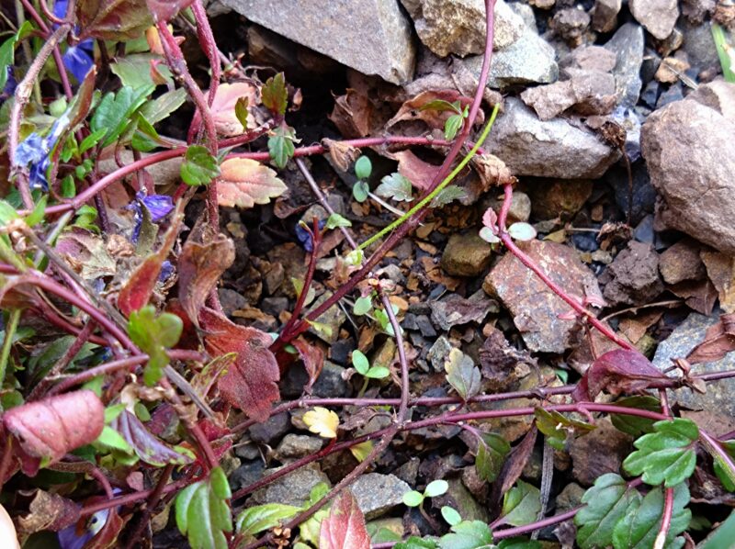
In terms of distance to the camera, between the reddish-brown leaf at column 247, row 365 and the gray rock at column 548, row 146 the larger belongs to the gray rock.
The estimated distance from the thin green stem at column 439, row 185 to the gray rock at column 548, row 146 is 41 mm.
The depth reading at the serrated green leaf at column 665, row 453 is 295 mm.
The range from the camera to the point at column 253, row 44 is 377 mm.
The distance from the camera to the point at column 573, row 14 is 378 mm.
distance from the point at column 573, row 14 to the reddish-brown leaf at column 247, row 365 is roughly 172 mm
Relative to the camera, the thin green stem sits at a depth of 338 mm.
